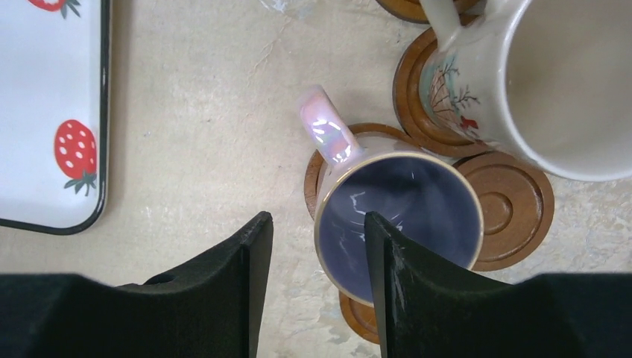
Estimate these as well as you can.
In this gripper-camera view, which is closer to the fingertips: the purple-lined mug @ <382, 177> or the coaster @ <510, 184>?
The purple-lined mug
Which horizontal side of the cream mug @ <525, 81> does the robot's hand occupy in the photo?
Left
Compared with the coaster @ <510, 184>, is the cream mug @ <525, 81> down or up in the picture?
Up
